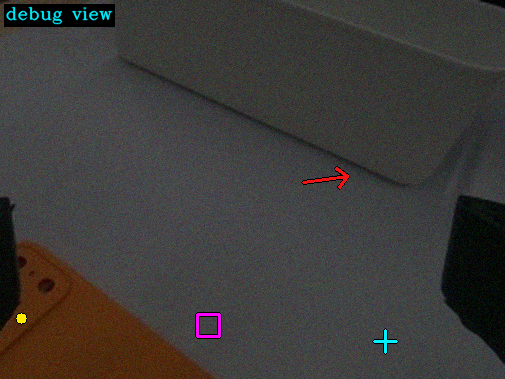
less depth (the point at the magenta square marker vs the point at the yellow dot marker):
the point at the yellow dot marker
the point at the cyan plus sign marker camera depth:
9 in
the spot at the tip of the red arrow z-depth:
12 in
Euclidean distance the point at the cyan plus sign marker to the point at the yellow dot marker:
7 in
